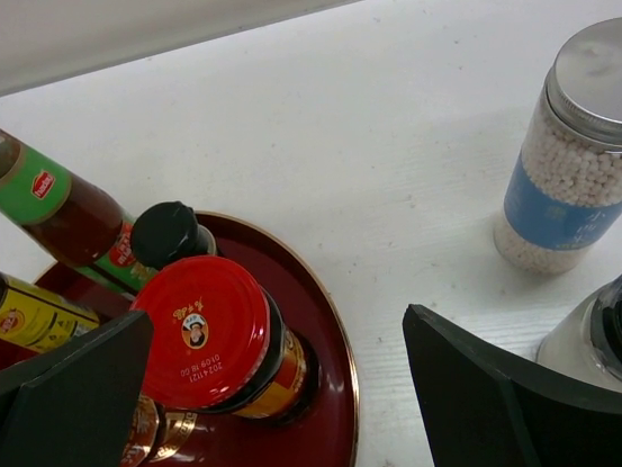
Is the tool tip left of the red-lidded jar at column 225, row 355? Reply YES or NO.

NO

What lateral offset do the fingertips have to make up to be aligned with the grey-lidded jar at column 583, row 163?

right: 13.3 centimetres

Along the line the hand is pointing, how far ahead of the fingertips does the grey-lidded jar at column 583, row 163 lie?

7.3 centimetres

